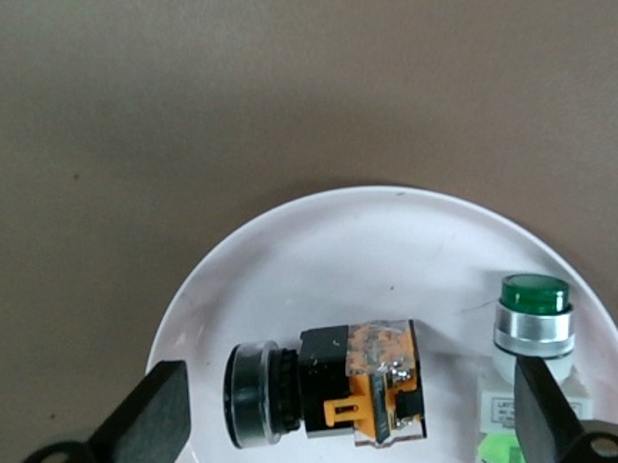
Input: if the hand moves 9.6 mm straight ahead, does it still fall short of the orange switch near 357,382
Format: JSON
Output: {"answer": true}
